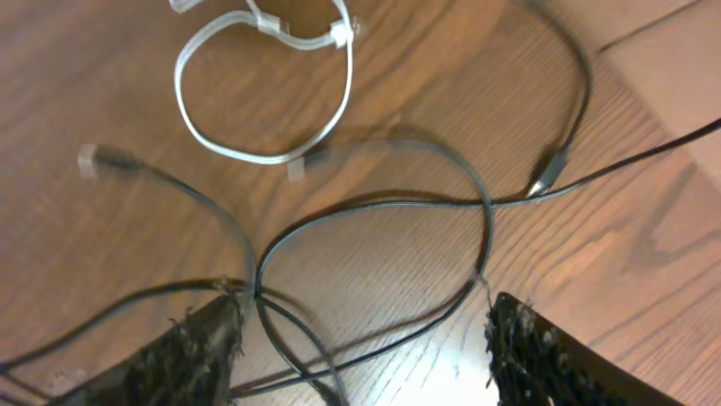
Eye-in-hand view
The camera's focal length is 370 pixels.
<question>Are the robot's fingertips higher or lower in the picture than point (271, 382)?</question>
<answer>higher</answer>
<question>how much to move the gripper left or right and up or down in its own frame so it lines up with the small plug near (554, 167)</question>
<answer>right 15.4 cm and down 2.4 cm</answer>
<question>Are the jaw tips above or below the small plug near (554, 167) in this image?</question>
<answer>below</answer>
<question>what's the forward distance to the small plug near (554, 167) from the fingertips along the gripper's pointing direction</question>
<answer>20.1 cm</answer>
